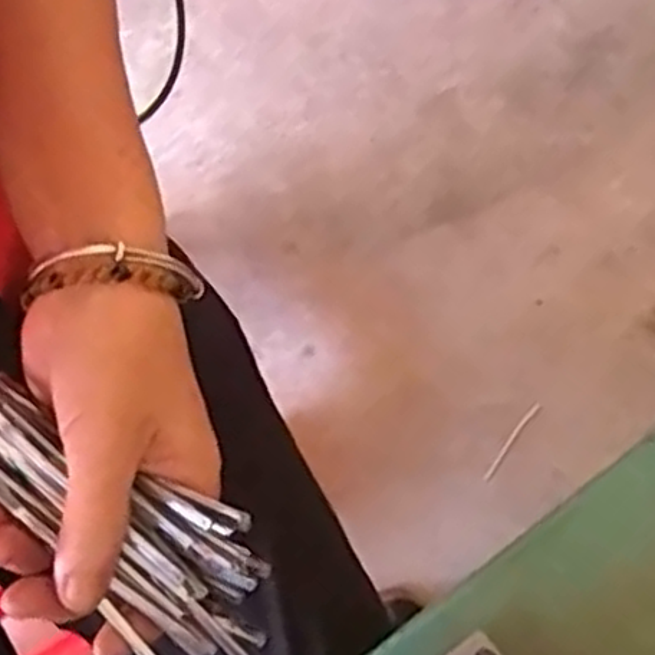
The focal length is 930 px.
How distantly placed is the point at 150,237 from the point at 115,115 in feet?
0.170

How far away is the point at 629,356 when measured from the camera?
1.067m

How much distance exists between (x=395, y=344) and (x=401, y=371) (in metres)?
0.033

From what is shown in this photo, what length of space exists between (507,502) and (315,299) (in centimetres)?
30.6

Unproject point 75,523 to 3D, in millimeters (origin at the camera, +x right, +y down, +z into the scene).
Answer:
(-85, 66, 312)

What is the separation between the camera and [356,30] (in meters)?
1.161

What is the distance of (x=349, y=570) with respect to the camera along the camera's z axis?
513 mm

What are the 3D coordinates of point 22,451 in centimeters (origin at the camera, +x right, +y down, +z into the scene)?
(-10.8, 4.4, 32.6)

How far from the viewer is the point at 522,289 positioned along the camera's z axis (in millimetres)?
1070

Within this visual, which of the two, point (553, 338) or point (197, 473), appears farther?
point (553, 338)

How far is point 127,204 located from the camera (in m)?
0.334

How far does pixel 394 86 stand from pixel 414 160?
0.101 metres

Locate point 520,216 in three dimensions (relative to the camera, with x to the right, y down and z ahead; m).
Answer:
(0.228, -0.132, 1.094)

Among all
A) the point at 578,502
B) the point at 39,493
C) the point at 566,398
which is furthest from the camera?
the point at 566,398

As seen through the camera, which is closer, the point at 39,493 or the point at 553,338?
the point at 39,493

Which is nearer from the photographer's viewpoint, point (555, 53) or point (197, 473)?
point (197, 473)

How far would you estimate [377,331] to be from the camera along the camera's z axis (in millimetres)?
1055

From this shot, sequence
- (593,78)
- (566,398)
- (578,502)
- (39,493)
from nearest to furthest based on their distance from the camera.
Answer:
(39,493)
(578,502)
(566,398)
(593,78)

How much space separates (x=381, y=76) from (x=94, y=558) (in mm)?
935

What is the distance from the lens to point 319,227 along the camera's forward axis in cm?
110.6

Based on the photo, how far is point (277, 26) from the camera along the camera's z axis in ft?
3.873

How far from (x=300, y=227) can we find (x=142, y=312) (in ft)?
2.610

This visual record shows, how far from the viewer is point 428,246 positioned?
3.594 ft
